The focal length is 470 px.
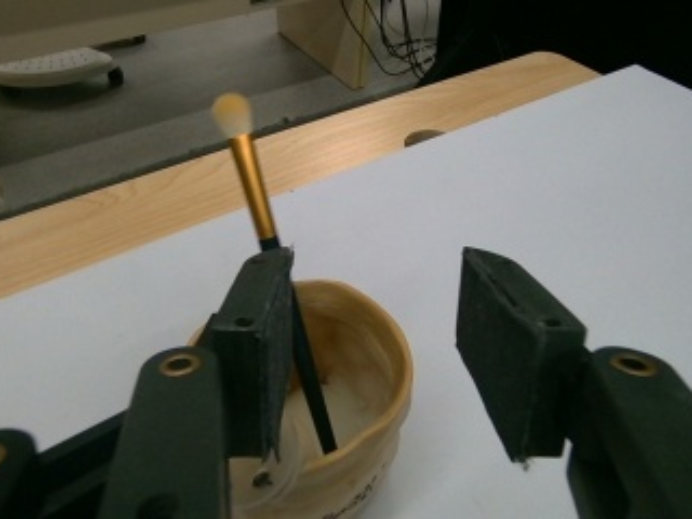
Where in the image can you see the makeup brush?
(251, 184)

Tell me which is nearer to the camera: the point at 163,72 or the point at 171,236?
the point at 171,236

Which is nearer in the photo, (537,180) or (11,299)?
(11,299)

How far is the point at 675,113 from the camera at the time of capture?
42.0 cm

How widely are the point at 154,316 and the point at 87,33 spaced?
115.0 cm

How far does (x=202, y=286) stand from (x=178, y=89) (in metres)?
1.545

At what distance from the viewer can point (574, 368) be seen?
75 millimetres

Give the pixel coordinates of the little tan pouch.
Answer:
[344, 398]

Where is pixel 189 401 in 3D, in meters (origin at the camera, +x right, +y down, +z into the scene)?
(-0.021, 0.019, 0.062)

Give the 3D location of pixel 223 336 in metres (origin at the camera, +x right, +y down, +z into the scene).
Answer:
(-0.019, 0.012, 0.073)

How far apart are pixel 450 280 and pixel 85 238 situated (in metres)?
0.244

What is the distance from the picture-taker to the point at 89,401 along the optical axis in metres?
0.218

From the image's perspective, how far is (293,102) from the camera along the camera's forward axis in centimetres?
157.7

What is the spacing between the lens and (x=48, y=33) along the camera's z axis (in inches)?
41.58

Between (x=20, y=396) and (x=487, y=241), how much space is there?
0.272m

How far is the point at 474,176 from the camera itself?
1.136 ft

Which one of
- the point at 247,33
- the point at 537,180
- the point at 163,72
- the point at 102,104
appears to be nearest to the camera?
the point at 537,180

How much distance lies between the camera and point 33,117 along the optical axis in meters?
1.451

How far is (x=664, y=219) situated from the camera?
32.4 cm
